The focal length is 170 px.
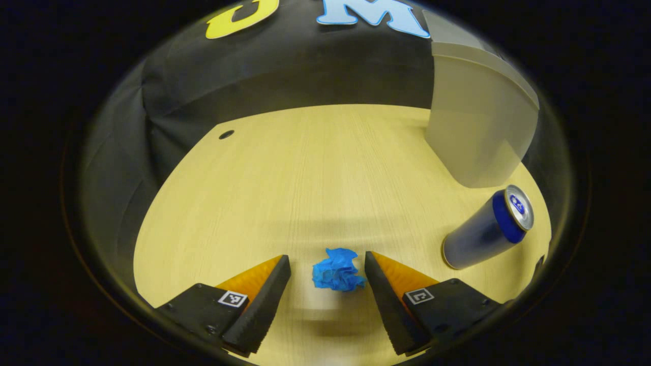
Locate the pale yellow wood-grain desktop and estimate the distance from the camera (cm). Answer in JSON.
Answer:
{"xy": [285, 183], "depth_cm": 26.6}

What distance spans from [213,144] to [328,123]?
1.201 feet

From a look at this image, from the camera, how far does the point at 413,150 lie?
311mm

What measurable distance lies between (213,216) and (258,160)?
160 mm

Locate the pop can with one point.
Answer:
(487, 227)

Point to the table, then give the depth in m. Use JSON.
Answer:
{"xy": [305, 168], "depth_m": 0.290}

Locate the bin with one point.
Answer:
[478, 122]

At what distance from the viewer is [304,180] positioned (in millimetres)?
267

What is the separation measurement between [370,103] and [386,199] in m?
0.483

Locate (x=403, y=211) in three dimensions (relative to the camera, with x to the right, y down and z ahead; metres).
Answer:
(0.109, 0.036, 0.210)

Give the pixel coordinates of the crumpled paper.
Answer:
(337, 270)

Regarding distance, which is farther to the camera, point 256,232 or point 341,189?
point 341,189

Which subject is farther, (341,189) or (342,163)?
(342,163)

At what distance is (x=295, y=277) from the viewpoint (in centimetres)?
15.8

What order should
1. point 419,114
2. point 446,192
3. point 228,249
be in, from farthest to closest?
point 419,114
point 446,192
point 228,249

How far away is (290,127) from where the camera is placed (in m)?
0.414

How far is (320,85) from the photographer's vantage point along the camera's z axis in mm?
460

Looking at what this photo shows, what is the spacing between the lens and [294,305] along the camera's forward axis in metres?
0.132

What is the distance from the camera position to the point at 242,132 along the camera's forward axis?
1.423ft

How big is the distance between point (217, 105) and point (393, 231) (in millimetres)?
745

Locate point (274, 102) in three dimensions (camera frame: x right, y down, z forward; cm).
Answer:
(-19.0, -36.1, 50.7)

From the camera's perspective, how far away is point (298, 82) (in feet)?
1.455
